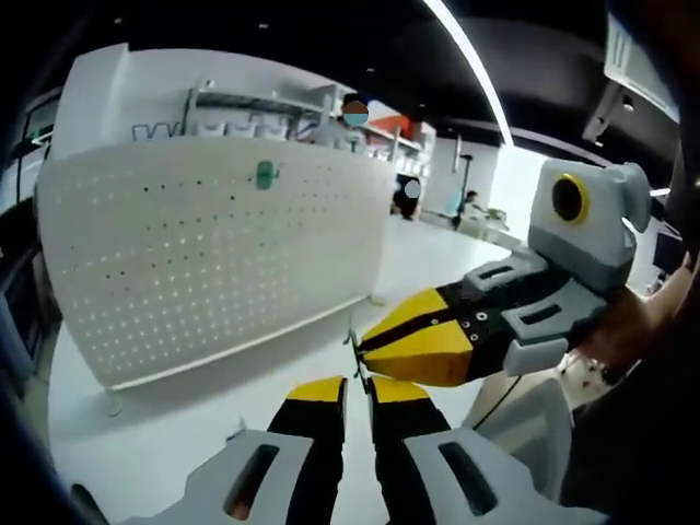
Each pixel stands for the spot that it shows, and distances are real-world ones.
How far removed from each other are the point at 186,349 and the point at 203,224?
0.216m

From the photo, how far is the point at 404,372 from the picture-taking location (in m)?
0.093

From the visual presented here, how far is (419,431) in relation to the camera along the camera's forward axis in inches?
2.37

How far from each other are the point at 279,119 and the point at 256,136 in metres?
0.822

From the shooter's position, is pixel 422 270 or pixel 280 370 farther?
pixel 422 270

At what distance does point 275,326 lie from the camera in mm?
443

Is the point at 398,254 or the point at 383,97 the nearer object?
the point at 398,254

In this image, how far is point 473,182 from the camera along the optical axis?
4.557 m

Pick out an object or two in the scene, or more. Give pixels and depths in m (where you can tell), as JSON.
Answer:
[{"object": "white perforated mounting plate", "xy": [219, 252], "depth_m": 0.304}, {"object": "white table", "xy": [164, 438]}, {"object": "assembly", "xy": [352, 345]}]

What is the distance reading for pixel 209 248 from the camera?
0.290 m

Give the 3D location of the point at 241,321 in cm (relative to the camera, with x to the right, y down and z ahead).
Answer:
(-20.2, 9.7, 37.6)

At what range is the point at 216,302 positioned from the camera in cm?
32.6

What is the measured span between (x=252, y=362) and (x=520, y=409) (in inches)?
20.69

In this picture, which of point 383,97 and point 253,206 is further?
point 383,97

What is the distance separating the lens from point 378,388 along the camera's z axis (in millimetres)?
88

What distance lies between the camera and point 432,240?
1.413 metres

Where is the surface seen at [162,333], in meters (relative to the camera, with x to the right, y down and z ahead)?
(-0.300, 0.103, 0.262)

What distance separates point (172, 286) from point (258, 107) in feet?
8.827
